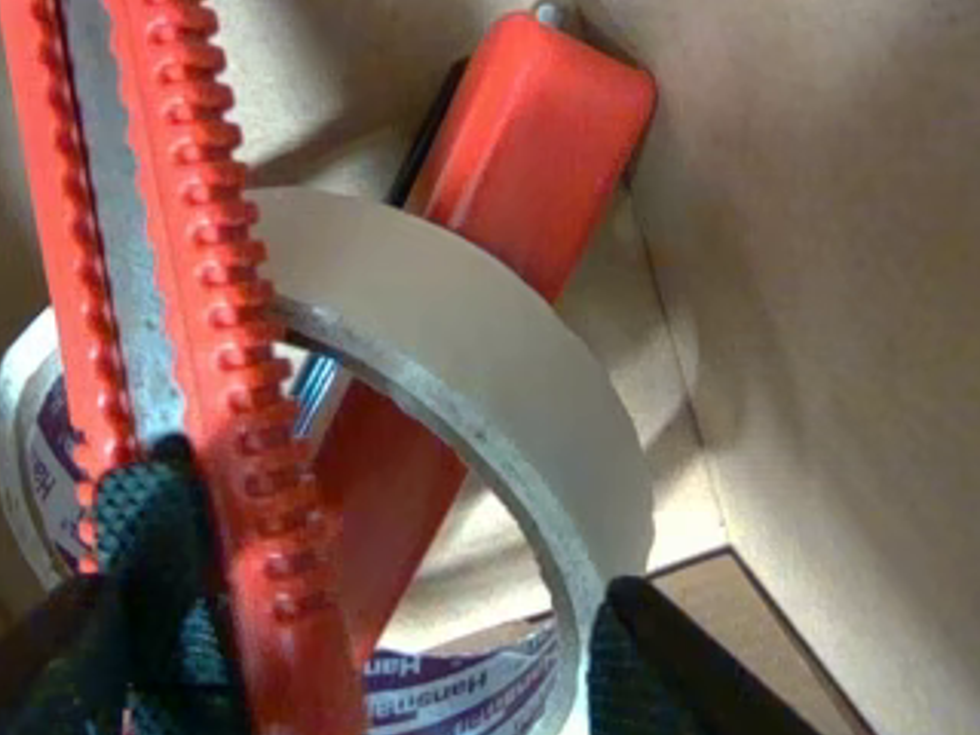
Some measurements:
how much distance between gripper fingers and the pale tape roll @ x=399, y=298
3.2 centimetres.
